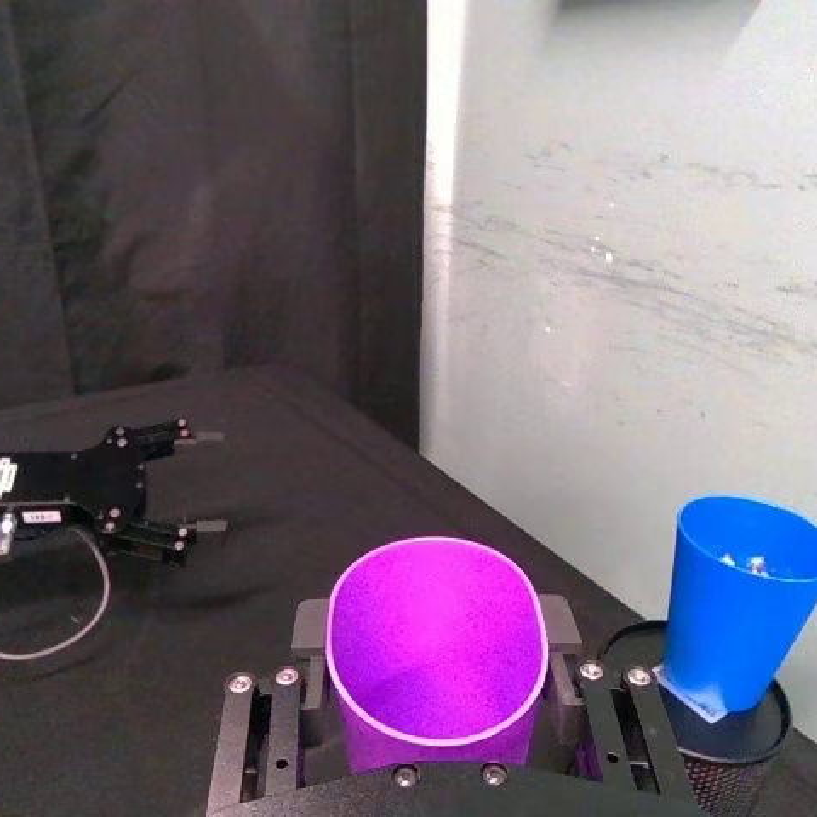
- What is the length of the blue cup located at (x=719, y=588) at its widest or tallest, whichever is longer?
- Probably 96 mm.
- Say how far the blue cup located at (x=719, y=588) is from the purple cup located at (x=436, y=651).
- Somewhere around 160 mm.
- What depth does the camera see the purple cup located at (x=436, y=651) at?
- Somewhere near 172 mm.
